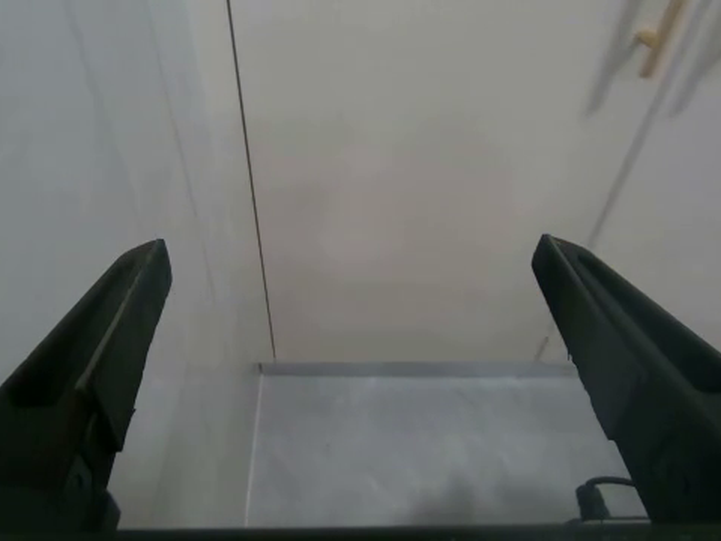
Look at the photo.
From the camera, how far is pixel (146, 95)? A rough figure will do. 11 inches.
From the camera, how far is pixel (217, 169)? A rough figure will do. 18 inches.
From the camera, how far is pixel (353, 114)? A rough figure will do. 18 inches.
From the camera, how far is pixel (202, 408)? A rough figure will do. 17 inches.
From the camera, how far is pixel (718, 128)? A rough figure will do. 20 inches.
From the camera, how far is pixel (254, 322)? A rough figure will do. 26 inches.
